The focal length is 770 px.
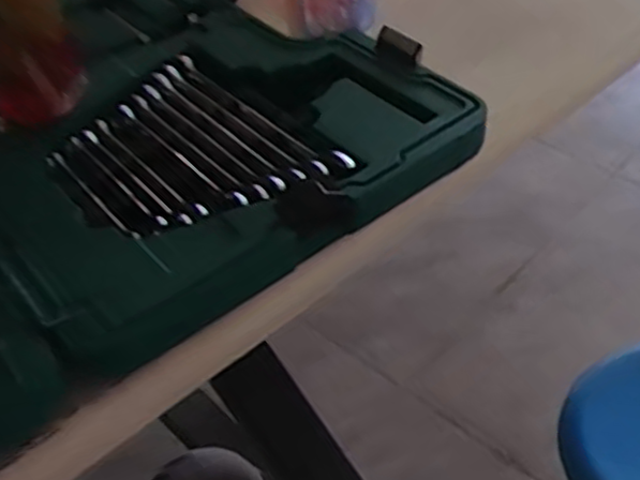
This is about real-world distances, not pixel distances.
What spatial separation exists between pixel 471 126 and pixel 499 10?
7.48 inches

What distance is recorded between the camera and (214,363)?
53.6cm

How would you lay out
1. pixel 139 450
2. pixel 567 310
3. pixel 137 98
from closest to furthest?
pixel 137 98
pixel 139 450
pixel 567 310

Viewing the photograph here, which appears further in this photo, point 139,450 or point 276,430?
point 139,450

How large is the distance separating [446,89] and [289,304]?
0.249m

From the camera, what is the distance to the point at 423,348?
1492 millimetres

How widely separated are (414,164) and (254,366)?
29.9 centimetres

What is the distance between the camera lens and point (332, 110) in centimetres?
65.4

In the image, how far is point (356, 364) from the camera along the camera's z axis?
56.03 inches

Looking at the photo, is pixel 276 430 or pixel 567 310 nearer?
pixel 276 430

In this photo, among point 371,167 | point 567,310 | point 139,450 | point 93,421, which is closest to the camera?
point 93,421

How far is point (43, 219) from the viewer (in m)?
0.576

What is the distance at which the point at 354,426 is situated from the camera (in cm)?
141.1

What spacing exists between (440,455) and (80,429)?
37.43 inches

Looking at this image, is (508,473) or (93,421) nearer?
(93,421)

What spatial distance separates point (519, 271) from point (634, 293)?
236 millimetres

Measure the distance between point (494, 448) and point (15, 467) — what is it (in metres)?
1.009

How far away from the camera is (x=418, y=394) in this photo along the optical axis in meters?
1.416

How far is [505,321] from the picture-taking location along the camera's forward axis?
60.86 inches

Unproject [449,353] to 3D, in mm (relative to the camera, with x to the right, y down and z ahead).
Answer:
(247, 216, 1459)

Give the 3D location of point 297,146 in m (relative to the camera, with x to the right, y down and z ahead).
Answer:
(-0.018, -0.075, 0.616)

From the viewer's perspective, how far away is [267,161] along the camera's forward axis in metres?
0.611

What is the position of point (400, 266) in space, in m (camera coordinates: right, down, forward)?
(0.165, 0.054, 1.571)
